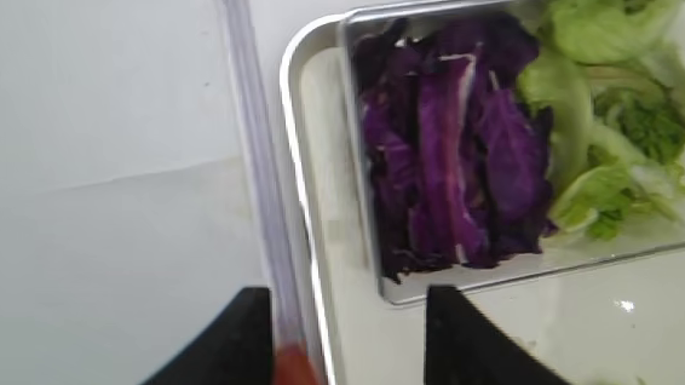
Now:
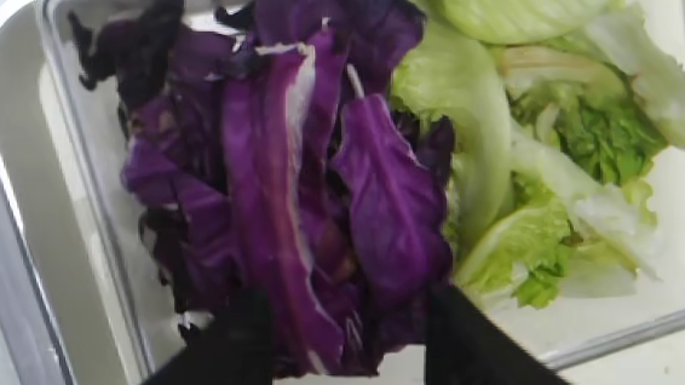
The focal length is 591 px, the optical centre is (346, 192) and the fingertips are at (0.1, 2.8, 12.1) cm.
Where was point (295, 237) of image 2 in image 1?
[457, 167]
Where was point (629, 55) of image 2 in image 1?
[668, 75]
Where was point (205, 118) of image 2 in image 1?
[404, 97]
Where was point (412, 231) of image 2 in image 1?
[525, 174]
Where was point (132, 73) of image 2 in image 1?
[368, 69]
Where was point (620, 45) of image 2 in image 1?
[662, 69]
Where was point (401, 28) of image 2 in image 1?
[524, 50]
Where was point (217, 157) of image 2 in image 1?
[411, 120]
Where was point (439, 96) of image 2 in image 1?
[546, 93]
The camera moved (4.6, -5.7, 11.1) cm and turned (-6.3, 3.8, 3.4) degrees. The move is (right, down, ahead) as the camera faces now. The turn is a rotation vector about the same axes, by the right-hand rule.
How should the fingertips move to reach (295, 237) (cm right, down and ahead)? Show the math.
In image 1: (457, 167)
Lens distortion: small
With the camera's turn undone = (457, 167) rotated by (6.3, -3.8, -3.4) degrees = (414, 97)
Shift in y = 97 - 237 = -140 px
Pixels from centre = 97 - 192 = -95 px
Depth = (focal length × move down - pixels from centre × move ahead) / shift = (591 × (-5.7) - (-95) × 11.1) / (-140) = (-3368.7 - (-1054.5)) / (-140) = -2314.2 / (-140) = 16.5 cm
Right of the camera = (x - centre x) × depth / focal length = (295 - 346) × 16.5 / 591 = -1.4 cm
Down from the camera = (y - centre y) × depth / focal length = (237 - 192) × 16.5 / 591 = 1.3 cm
Offset = (right, down, depth) - fingertips = (-1.4, 1.3, 16.5) - (0.1, 2.8, 12.1) = (-1.5, -1.5, 4.4) cm
Between the fingers? no
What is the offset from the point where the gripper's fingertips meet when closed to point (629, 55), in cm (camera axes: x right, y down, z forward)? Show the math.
In image 1: (668, 75)
Lens distortion: small
With the camera's turn undone = (668, 75) rotated by (6.3, -3.8, -3.4) degrees = (618, -7)
Shift in y = -7 - 55 = -62 px
Pixels from centre = -7 - 192 = -199 px
Depth = (focal length × move down - pixels from centre × move ahead) / shift = (591 × (-5.7) - (-199) × 11.1) / (-62) = (-3368.7 - (-2208.9)) / (-62) = -1159.8 / (-62) = 18.7 cm
Right of the camera = (x - centre x) × depth / focal length = (629 - 346) × 18.7 / 591 = 9.0 cm
Down from the camera = (y - centre y) × depth / focal length = (55 - 192) × 18.7 / 591 = -4.3 cm
Offset = (right, down, depth) - fingertips = (9.0, -4.3, 18.7) - (0.1, 2.8, 12.1) = (8.9, -7.1, 6.6) cm
Between the fingers? no
